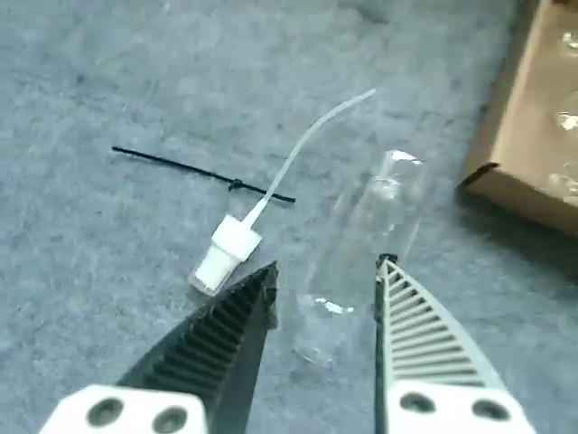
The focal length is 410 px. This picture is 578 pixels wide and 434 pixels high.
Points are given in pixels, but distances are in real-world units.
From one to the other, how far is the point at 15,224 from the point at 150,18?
0.496 feet

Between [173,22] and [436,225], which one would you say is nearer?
[436,225]

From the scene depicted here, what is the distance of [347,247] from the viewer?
227 mm

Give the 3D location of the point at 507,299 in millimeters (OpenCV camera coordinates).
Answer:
(116, 44, 218)

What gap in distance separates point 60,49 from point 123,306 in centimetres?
16.8

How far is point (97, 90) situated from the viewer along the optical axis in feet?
0.829

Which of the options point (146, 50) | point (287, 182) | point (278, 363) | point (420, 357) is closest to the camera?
point (420, 357)

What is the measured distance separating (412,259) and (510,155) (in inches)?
3.31

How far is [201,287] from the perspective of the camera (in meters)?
0.213

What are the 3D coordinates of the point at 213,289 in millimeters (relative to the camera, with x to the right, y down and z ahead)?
(-39, 38, 212)

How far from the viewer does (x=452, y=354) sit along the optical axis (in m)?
0.089

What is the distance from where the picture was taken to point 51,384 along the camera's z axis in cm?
21.5

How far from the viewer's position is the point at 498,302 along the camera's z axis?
21.8 cm

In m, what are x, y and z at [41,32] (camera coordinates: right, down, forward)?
(-0.160, -0.119, 0.263)

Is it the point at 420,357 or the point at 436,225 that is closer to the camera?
the point at 420,357

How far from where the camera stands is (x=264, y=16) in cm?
26.2

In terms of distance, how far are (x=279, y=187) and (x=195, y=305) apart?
3.17 inches

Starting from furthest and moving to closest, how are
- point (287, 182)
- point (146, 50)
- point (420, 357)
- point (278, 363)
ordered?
point (146, 50), point (287, 182), point (278, 363), point (420, 357)

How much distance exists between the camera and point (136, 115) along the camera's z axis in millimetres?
248

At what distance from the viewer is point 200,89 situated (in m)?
0.251

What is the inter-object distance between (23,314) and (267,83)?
191mm

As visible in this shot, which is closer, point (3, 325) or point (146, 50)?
point (3, 325)
